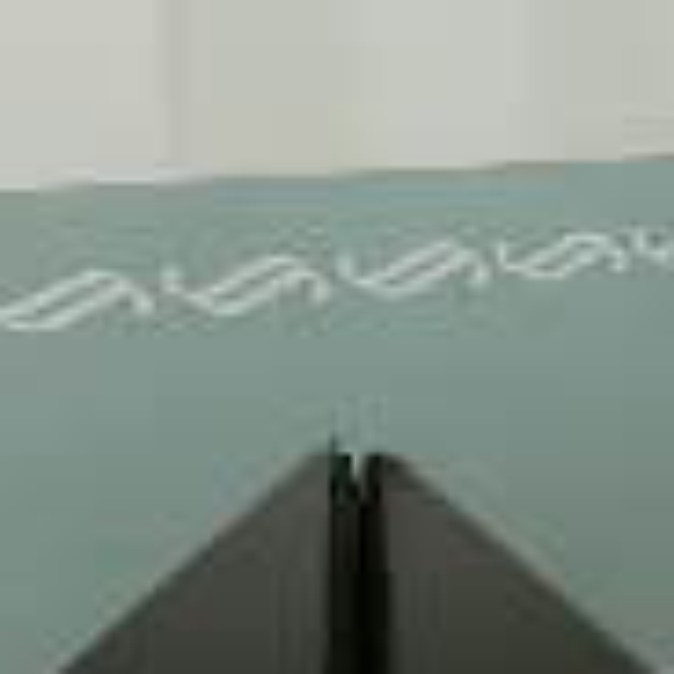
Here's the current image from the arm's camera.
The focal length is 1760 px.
Quick one: depth of pixel <318, 413>?
Answer: ~31.1 cm.
depth of pixel <575, 450>
Answer: ~34.1 cm.
What's the spatial distance between pixel <318, 413> and pixel <472, 76>?
Answer: ~6.8 cm.
What's the straight distance from pixel <465, 40> over to pixel <450, 355>?
Answer: ~5.8 cm.
For this image, determine the depth of pixel <465, 40>.
Answer: ~32.0 cm.
Estimate depth: pixel <245, 340>.
Answer: ~30.3 cm.
What's the camera depth reading for pixel <450, 355>?
Answer: ~32.5 cm.
So how far away from us is pixel <369, 179> in this picture?
Answer: ~31.3 cm.
